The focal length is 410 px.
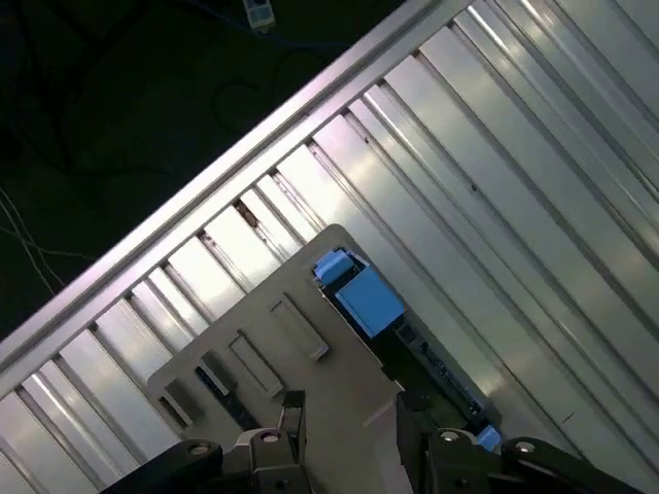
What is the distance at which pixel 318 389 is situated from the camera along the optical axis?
1.091 ft

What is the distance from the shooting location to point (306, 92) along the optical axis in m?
0.348

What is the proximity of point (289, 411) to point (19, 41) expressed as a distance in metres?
1.524

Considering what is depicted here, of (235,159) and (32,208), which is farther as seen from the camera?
(32,208)

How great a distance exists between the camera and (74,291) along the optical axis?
1.114 ft

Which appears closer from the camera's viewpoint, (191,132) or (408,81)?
(408,81)

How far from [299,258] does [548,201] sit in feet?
0.719

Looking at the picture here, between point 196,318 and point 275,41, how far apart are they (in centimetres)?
109.5

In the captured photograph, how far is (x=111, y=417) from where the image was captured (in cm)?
33.9

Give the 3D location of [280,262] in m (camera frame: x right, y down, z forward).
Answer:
(-0.039, 0.010, 0.344)

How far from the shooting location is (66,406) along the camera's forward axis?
338mm

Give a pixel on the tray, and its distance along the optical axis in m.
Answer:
[273,355], 0.333 m

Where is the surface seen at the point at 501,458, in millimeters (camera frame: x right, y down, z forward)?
(48, 56, 110)

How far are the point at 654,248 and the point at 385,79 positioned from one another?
0.895 feet

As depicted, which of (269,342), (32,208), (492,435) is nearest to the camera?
(492,435)

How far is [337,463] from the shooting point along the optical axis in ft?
1.090

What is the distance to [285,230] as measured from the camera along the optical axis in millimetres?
346

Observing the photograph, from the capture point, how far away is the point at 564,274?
0.346 meters
